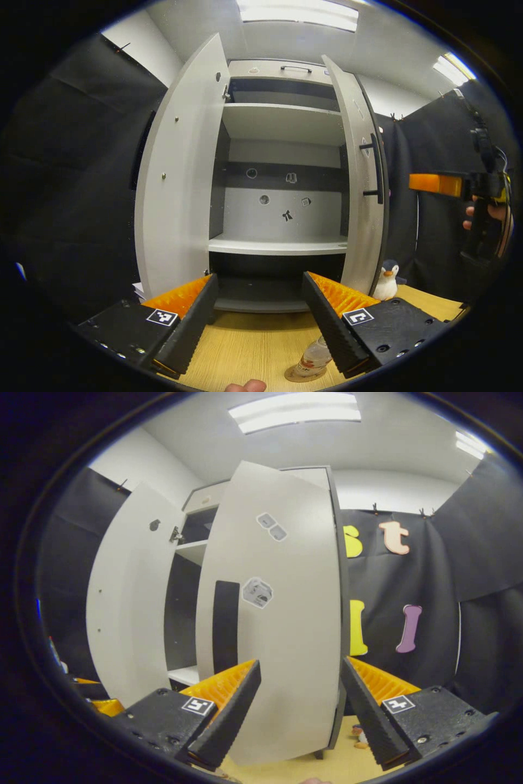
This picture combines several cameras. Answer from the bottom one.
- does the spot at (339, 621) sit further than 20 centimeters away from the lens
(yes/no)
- yes
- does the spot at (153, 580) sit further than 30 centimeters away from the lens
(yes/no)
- yes
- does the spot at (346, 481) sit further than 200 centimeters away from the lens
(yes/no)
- no
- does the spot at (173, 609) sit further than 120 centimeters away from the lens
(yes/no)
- no
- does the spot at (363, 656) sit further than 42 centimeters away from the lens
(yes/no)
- yes
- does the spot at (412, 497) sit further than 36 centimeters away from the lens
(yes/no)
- yes
